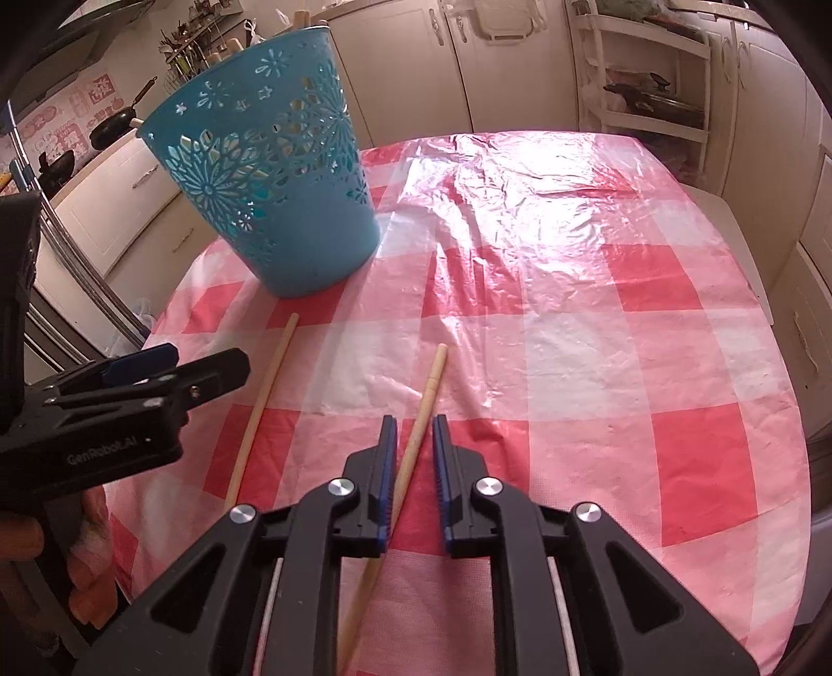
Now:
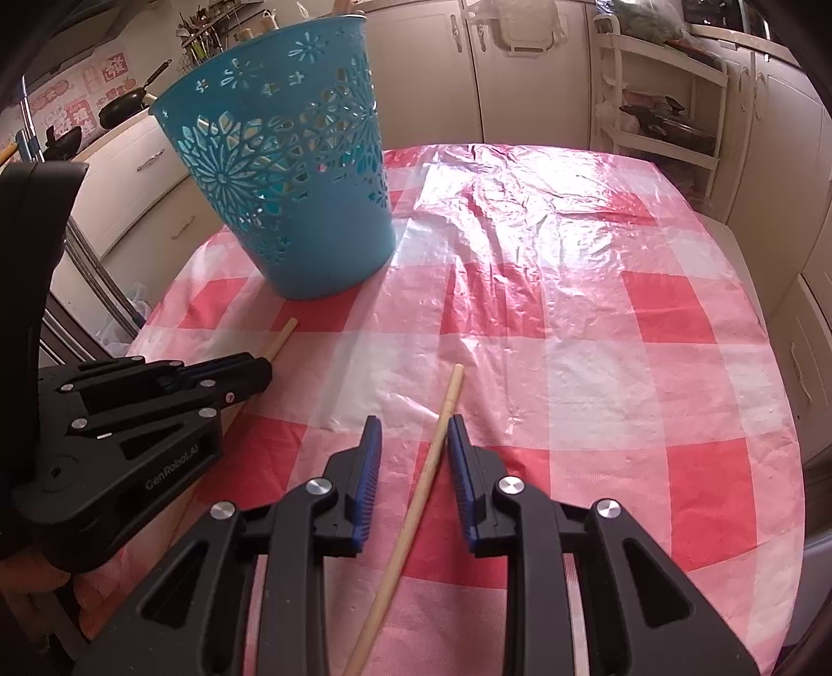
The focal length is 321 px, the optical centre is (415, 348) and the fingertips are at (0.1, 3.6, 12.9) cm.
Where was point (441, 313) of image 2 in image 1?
[422, 298]
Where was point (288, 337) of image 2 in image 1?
[292, 334]
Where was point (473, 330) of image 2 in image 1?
[453, 312]
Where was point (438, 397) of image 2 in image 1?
[420, 376]
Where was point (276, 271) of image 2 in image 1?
[266, 272]
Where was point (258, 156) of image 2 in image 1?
[240, 166]
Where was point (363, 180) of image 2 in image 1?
[339, 180]
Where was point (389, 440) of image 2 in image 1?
[374, 419]
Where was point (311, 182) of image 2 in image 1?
[289, 186]
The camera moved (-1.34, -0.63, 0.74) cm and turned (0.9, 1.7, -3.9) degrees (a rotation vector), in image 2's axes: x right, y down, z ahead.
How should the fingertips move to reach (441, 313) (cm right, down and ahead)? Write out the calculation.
Same point in image 1: (422, 298)
Lens distortion: small
With the camera's turn undone = (422, 298) rotated by (-0.9, -1.7, 3.9) degrees = (416, 303)
Disparity in x = 416 - 441 = -25 px
Pixels from centre = 416 - 415 = 1 px
Depth = (focal length × move right - pixels from centre × move ahead) / disparity = (321 × (-1.34) - 1 × 0.74) / (-25) = (-430.14 - 0.74) / (-25) = -430.88 / (-25) = 17.2 cm
Right of the camera = (x - centre x) × depth / focal length = (441 - 415) × 17.2 / 321 = 1.4 cm
Down from the camera = (y - centre y) × depth / focal length = (313 - 348) × 17.2 / 321 = -1.9 cm
Offset = (right, down, depth) - fingertips = (1.4, -1.9, 17.2) - (0.1, 3.6, 12.9) = (1.3, -5.5, 4.3) cm
Between the fingers? no
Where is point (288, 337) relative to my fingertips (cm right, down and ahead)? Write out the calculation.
Same point in image 1: (292, 334)
Lens distortion: too large to triangulate
Depth by eye ≈ 18.2 cm
Right of the camera ≈ -7.7 cm
Down from the camera ≈ -0.7 cm
Offset = (right, down, depth) - fingertips = (-7.7, -0.7, 18.2) - (0.1, 3.6, 12.9) = (-7.8, -4.3, 5.3) cm
Between the fingers? no
